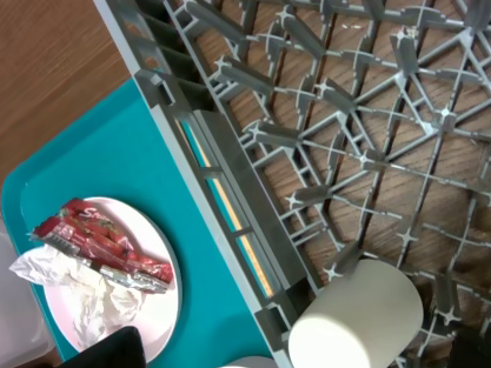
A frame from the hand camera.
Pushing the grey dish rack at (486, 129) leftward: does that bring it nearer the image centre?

yes

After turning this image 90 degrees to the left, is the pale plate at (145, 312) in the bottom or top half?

bottom

